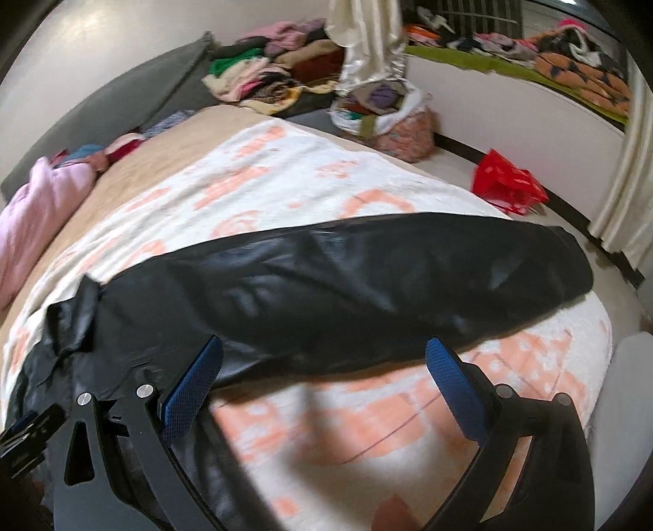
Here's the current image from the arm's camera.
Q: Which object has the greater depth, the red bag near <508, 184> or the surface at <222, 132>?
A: red bag near <508, 184>
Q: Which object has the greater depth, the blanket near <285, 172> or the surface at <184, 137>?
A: surface at <184, 137>
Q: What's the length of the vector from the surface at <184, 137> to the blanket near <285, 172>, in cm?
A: 79.1
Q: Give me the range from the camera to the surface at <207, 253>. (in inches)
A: 8.6
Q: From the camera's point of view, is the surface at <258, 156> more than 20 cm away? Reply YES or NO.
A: YES
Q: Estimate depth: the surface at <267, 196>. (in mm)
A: 330
